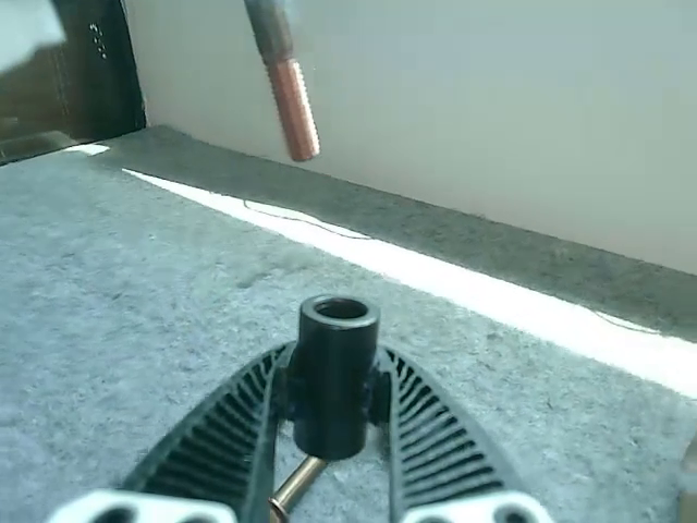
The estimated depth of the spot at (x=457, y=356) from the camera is 32.1 cm.
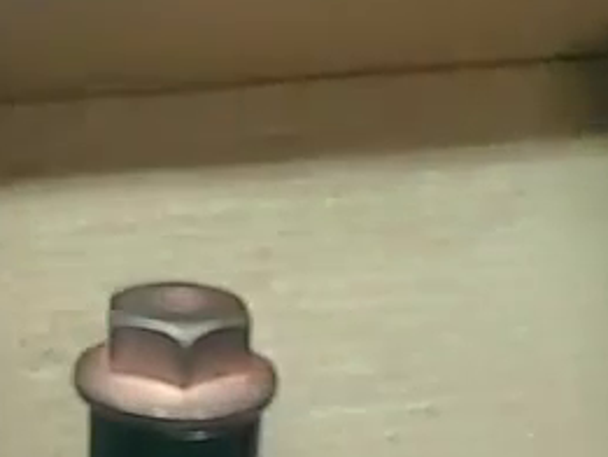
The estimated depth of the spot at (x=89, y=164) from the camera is 18.8 cm.
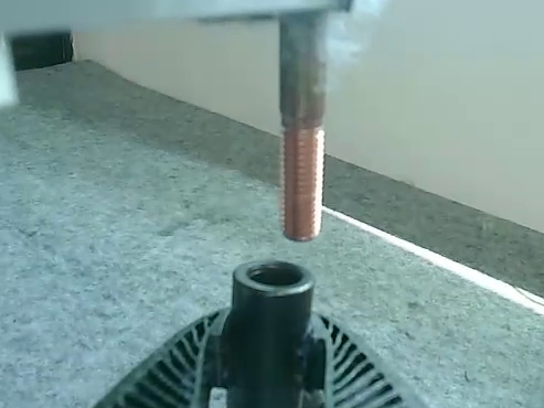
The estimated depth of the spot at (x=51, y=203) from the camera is 40.6 cm.
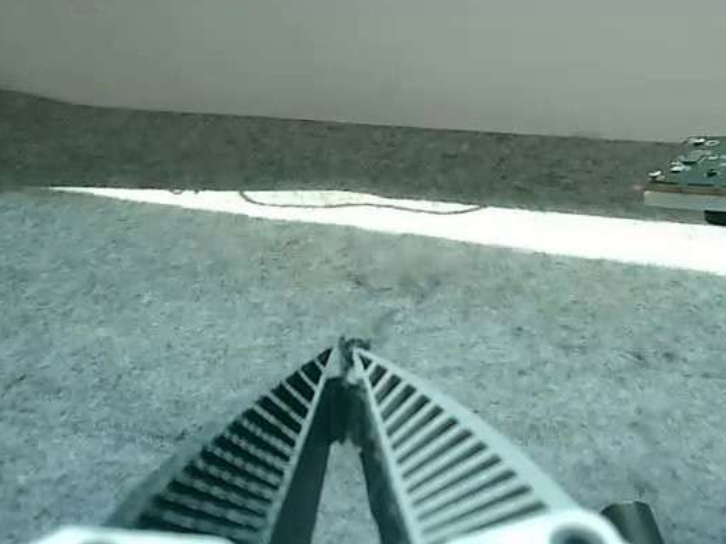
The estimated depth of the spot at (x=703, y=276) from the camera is 31.9 cm.
